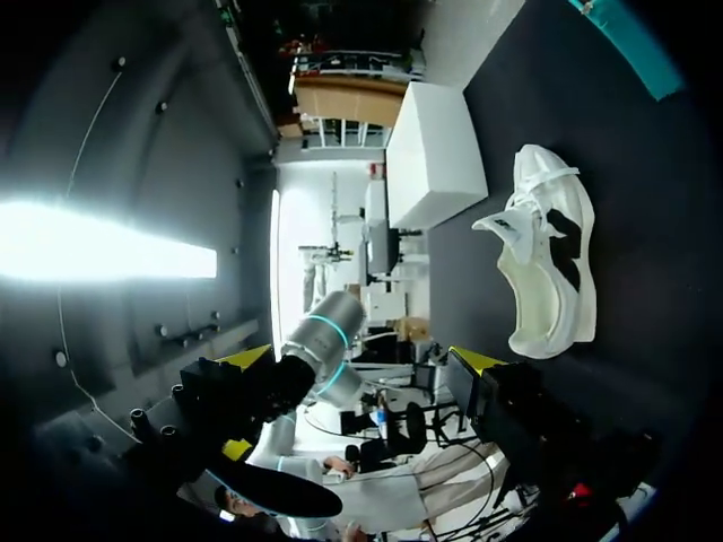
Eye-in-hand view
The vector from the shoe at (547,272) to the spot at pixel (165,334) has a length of 334 cm.
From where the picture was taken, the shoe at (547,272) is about 19 cm away.
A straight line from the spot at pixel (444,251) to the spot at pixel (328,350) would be 48 cm long.
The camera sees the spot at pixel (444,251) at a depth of 69 cm.
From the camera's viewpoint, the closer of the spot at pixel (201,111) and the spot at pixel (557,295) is the spot at pixel (557,295).
